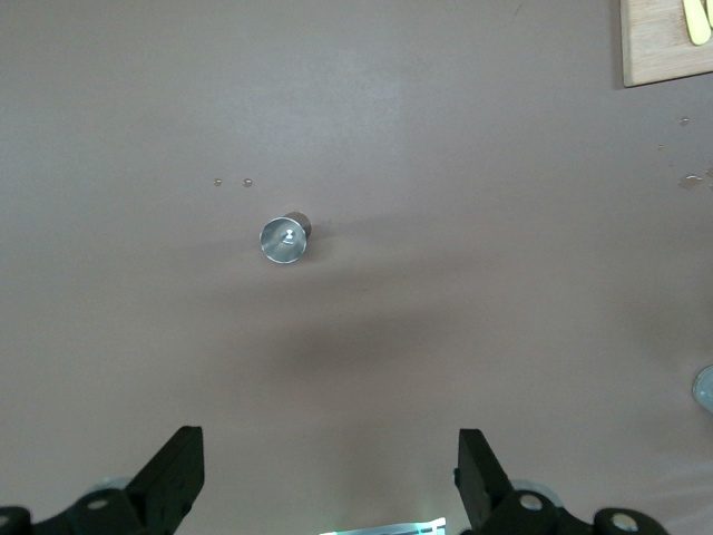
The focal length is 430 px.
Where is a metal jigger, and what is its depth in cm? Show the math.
Pixel: (283, 236)
Edges: (278, 217), (295, 260)
Size in pixels = √((295 - 278)² + (260 - 217)²) = 46 px
True size ≈ 4.7 cm
Distance from the camera = focal length · true size / size in pixels = 430 · 4.7 / 46 = 43.9 cm
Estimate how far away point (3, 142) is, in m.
0.52
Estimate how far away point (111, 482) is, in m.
0.63
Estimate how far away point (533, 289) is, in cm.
59.4
